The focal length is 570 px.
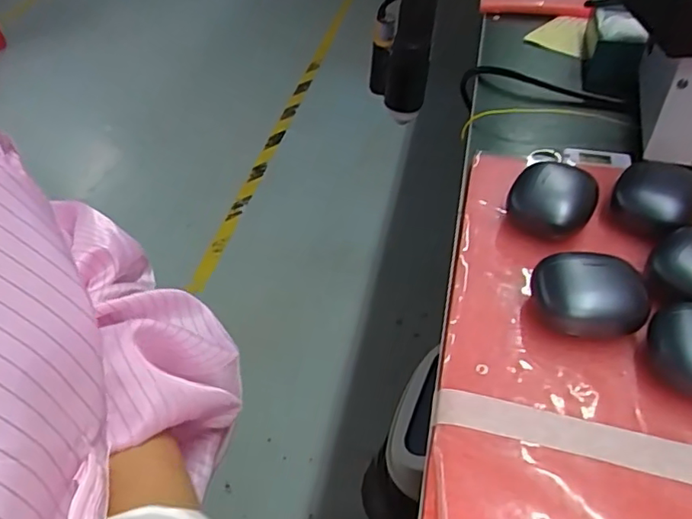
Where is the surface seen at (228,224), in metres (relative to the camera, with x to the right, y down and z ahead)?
(-0.331, -0.098, 1.590)

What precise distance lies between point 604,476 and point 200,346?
0.189m

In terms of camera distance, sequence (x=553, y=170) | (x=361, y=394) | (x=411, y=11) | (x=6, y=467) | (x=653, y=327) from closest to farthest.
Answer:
(x=6, y=467) < (x=653, y=327) < (x=553, y=170) < (x=411, y=11) < (x=361, y=394)

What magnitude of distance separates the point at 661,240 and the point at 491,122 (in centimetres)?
18.6

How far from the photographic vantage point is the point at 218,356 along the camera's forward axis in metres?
0.262

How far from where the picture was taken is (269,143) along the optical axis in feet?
6.158

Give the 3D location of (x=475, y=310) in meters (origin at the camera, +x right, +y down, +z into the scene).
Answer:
(0.074, 0.029, 0.322)

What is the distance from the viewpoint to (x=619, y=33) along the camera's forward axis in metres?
0.485

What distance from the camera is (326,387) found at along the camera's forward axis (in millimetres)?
1274

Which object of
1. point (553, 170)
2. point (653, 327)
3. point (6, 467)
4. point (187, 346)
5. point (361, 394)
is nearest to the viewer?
point (6, 467)

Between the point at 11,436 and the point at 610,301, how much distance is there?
0.879ft

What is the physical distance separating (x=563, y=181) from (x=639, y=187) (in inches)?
1.74

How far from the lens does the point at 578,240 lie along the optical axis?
1.131 ft

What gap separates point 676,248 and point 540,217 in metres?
0.075

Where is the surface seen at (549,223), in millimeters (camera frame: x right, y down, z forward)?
(125, -22, 348)

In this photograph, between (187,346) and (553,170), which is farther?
(553,170)

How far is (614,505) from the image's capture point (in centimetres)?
24.2

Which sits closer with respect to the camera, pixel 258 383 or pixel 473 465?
pixel 473 465

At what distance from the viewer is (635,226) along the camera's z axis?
0.344m

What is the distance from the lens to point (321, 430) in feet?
3.984

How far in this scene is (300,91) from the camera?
7.091ft

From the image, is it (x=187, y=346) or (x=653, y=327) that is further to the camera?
(x=653, y=327)

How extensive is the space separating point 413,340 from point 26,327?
46.27 inches
